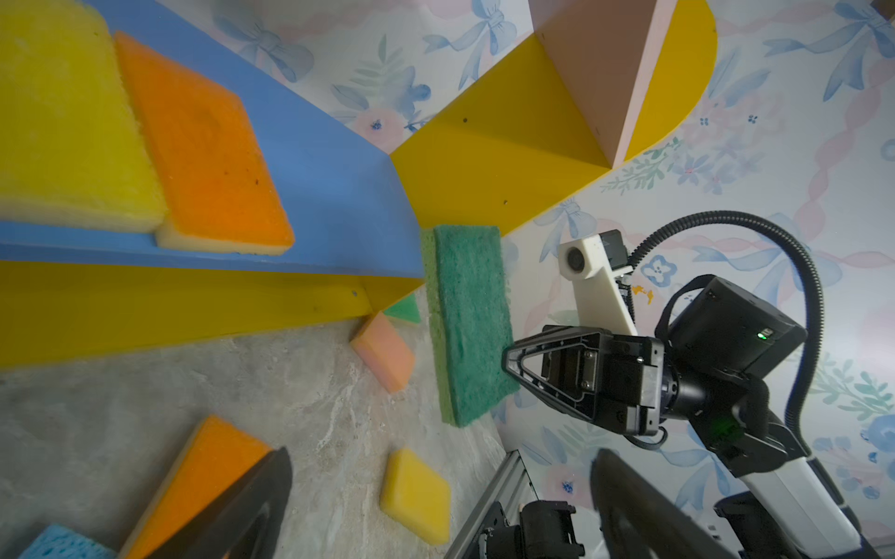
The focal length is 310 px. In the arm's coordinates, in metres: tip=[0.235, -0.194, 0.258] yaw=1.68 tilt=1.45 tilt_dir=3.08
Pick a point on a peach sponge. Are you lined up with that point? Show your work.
Peach sponge: pixel (385, 357)
Spot straight below the gripper: below the picture
Offset right in the picture ≈ 0.168 m
Offset up in the picture ≈ 0.260 m
Picture right, in the arm's axes = (cos(yaw), sin(yaw)) = (cos(1.68), sin(1.68)) = (-0.109, 0.994)
Picture up, in the arm's axes = (-sin(yaw), cos(yaw)) = (-0.994, -0.109)
Move = offset right * picture right + offset up * picture up = 0.168 * (-0.109, 0.994) + 0.260 * (-0.994, -0.109) = (-0.277, 0.139) m
Goal = tip + move = (0.235, -0.194) + (-0.277, 0.139) = (-0.042, -0.055) m
Length of the move = sqrt((-0.277)^2 + 0.139^2) = 0.310 m
Lined up (within 0.02 m)? 0.310 >= 0.02, so no
